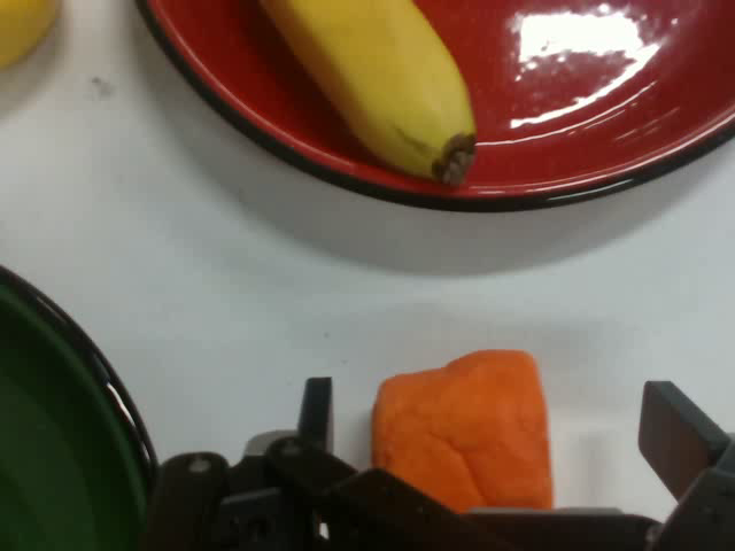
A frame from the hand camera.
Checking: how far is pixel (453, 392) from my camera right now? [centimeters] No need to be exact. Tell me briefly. The distance between the lens and pixel (453, 392) is 18 centimeters.
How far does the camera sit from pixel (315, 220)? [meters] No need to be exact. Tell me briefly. Measured from the camera, pixel (315, 220) is 0.24 meters away.
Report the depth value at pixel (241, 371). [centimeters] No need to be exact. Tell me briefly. Relative to the camera, pixel (241, 371) sits at a depth of 24 centimeters.
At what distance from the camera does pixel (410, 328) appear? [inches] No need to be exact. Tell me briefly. Pixel (410, 328) appears at a camera distance of 9 inches.
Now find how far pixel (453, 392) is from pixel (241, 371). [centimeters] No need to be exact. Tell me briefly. Taking depth into account, pixel (241, 371) and pixel (453, 392) are 9 centimeters apart.
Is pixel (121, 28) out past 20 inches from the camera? No
